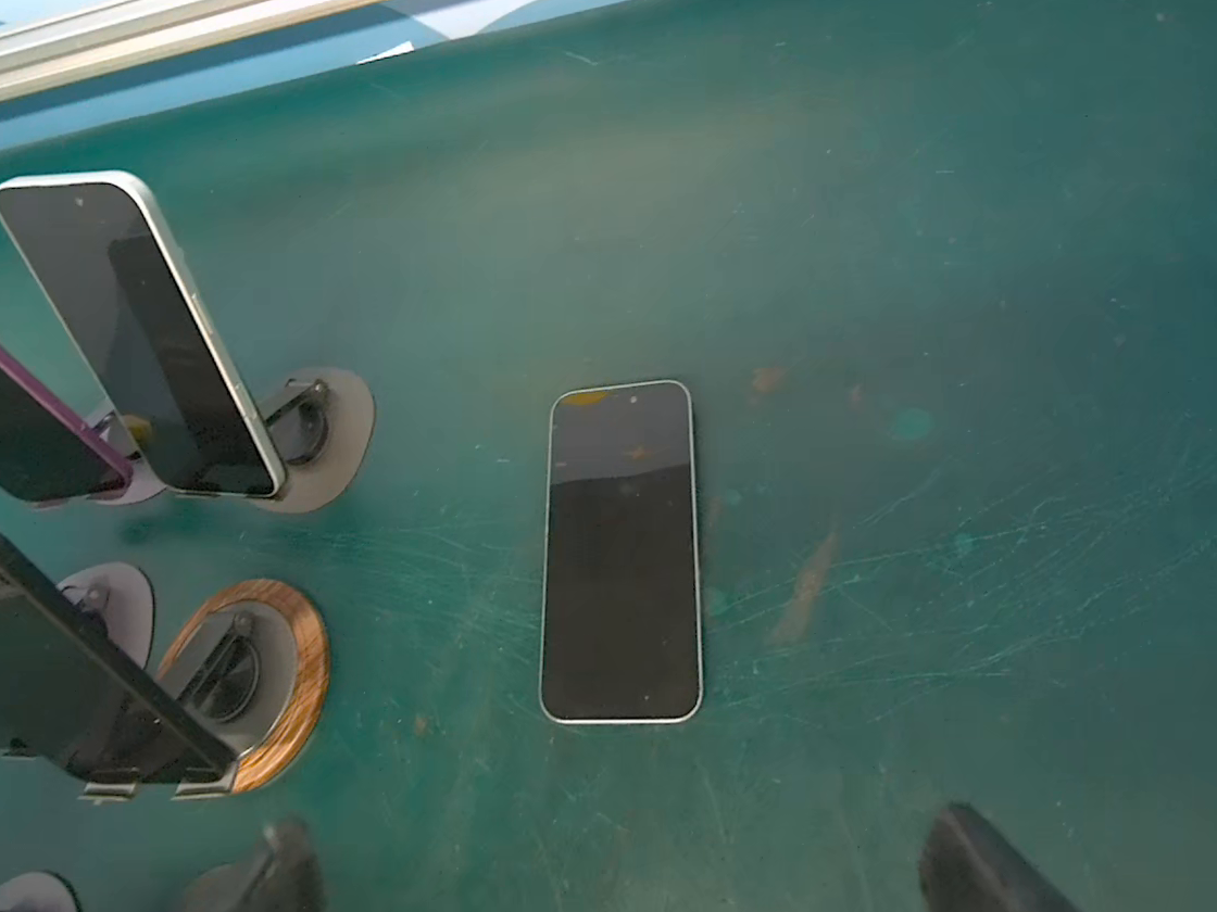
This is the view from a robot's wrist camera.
The gripper's maximum opening is 5 cm. Is the silver-edged phone narrow enough to go between the fingers?
Answer:
no
With respect to the wood-rimmed stand near (281, 695), is the silver-edged phone on the right or the left as seen in the photo?
Answer:
right
The direction from the wood-rimmed stand near (281, 695) to the silver-edged phone in the image: down or up?
Answer:
up
